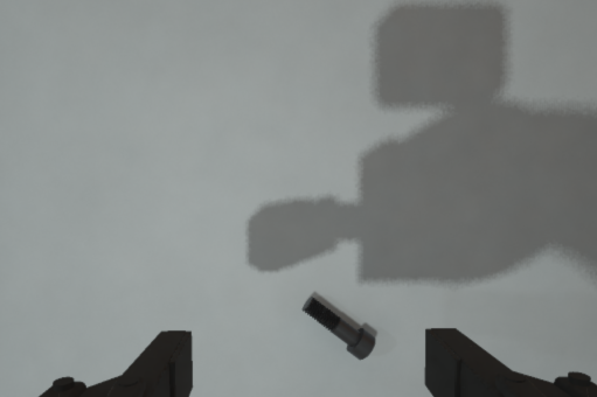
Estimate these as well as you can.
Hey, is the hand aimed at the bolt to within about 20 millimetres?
no
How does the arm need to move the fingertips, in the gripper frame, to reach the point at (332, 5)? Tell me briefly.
20 millimetres to the right, 154 millimetres up and 115 millimetres forward in the hand's frame.
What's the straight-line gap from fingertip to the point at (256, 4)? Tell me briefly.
The gap is 194 millimetres.
